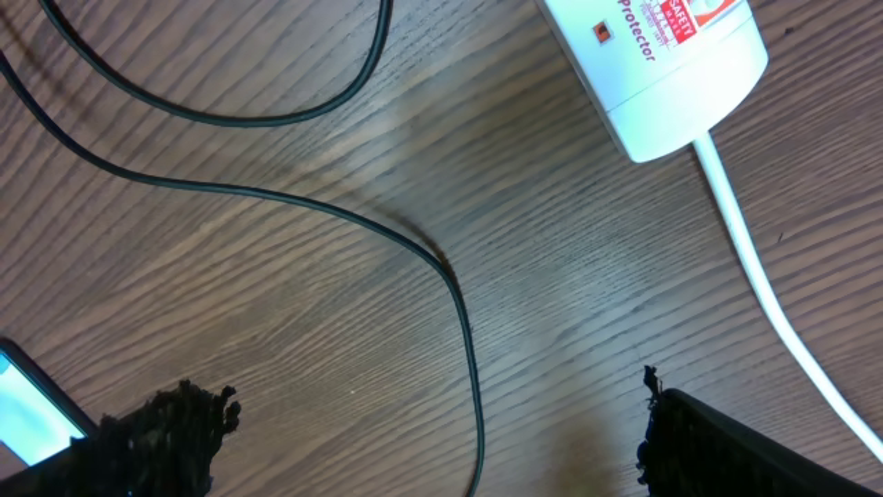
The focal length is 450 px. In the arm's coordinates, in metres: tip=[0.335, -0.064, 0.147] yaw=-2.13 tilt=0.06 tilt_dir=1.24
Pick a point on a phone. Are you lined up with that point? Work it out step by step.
Phone: at (44, 420)
Where the gripper would land: (456, 186)
Gap right in the image ~ -0.295 m
Gap up in the image ~ -0.182 m
Image right, in the arm's axes = (cos(yaw), sin(yaw)) = (cos(-2.13), sin(-2.13)) = (-0.531, -0.848)
Image up, in the arm's axes = (-sin(yaw), cos(yaw)) = (0.848, -0.531)
Move = gap right * image right + gap up * image up = -0.295 * (-0.531, -0.848) + (-0.182) * (0.848, -0.531) = (0.002, 0.347) m
Goal = tip + move = (0.335, -0.064) + (0.002, 0.347) = (0.337, 0.283) m
Distance to move = sqrt(0.002**2 + 0.347**2) = 0.347 m
Lined up (within 0.02 m)? 0.347 >= 0.02, so no
